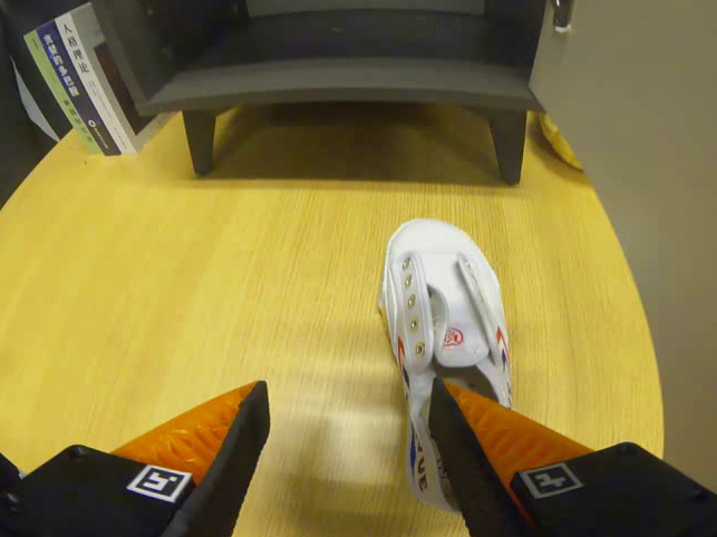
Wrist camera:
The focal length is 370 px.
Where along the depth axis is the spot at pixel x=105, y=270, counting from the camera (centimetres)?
31.7 centimetres

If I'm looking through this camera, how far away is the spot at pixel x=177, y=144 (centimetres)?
41.7 centimetres

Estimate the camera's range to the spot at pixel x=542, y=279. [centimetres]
28.5 centimetres

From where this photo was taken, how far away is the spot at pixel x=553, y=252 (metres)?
0.299 metres

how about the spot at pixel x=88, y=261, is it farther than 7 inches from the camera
yes

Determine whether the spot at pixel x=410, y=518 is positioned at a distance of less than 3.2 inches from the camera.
no

